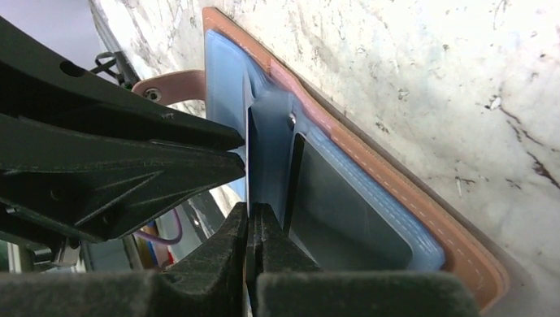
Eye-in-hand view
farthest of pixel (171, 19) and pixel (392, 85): pixel (171, 19)
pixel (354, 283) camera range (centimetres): 3.3
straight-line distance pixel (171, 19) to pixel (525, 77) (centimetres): 21.8
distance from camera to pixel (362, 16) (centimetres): 9.0
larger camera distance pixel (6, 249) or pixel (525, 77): pixel (6, 249)
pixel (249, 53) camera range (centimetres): 14.3
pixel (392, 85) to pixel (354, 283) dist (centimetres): 6.7
